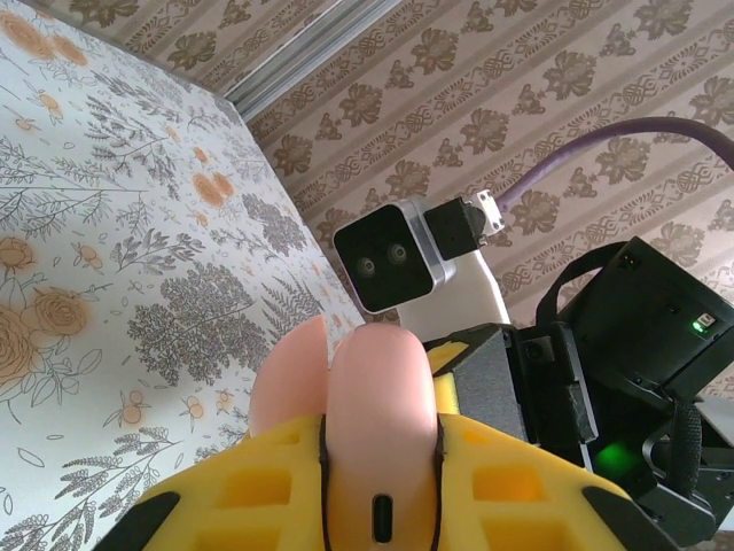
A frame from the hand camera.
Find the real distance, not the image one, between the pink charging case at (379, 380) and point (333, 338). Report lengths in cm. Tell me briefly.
distance from the pink charging case at (379, 380) to point (333, 338) is roughly 46 cm
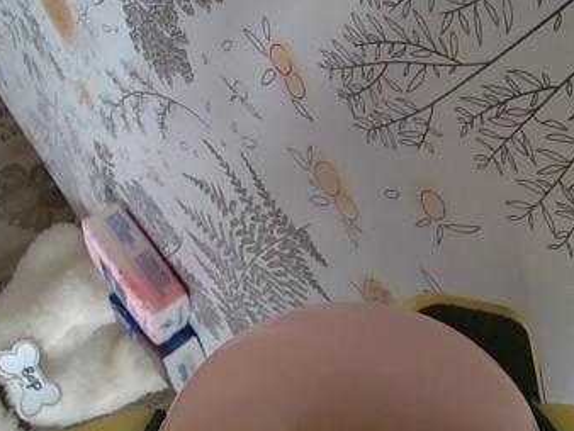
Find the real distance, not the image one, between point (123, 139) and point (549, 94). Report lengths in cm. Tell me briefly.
distance from point (123, 139) to point (549, 94) is roughly 27 cm
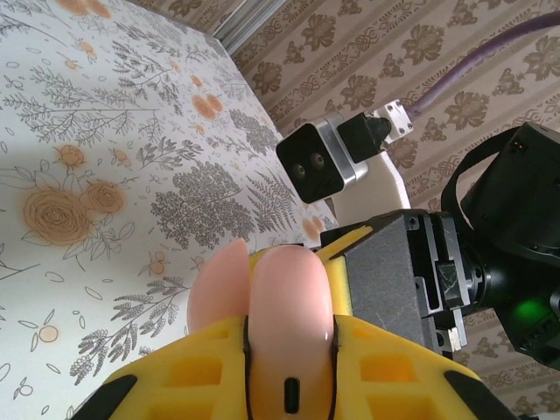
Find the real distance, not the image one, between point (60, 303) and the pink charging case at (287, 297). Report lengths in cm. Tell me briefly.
distance from point (60, 303) to the pink charging case at (287, 297) is roughly 18 cm
